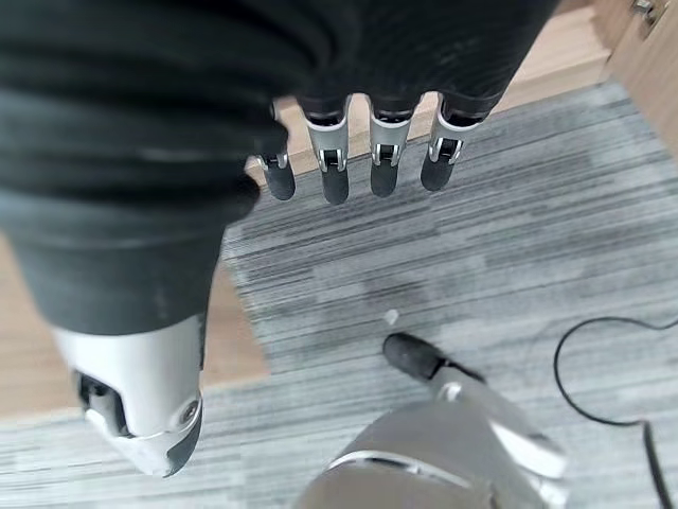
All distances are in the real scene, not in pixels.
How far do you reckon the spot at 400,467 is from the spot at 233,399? The Euclidean distance from the spot at 400,467 to the spot at 233,399 measures 53.9 centimeters.
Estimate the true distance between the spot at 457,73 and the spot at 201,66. Measured point to point, the spot at 457,73 and the spot at 201,66 are 5.8 centimeters apart.
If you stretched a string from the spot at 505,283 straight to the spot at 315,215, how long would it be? The straight-line distance between the spot at 505,283 and the spot at 315,215 is 38.2 centimeters.
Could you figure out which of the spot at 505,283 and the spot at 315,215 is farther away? In this photo, of the spot at 505,283 and the spot at 315,215, the more distant one is the spot at 315,215.
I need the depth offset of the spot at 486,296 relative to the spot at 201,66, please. The spot at 486,296 is more remote from the camera than the spot at 201,66 by 54.1 centimeters.
